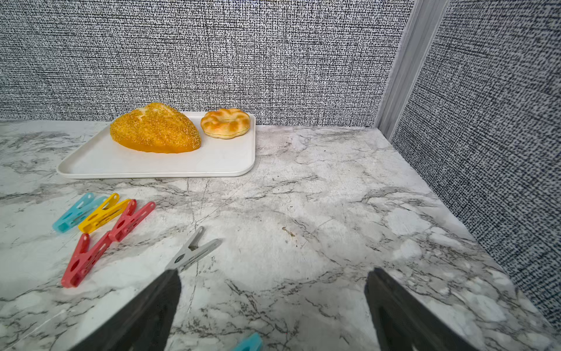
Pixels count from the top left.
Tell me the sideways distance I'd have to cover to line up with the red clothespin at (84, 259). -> 19.1 centimetres to the left
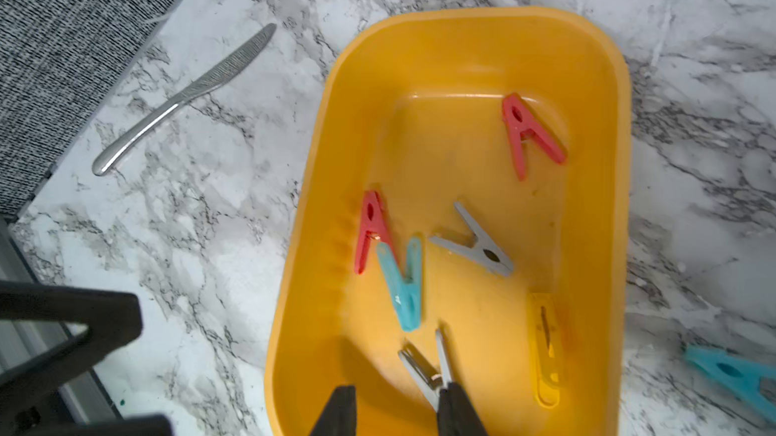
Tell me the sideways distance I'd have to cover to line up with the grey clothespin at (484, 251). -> 5.5 centimetres to the right
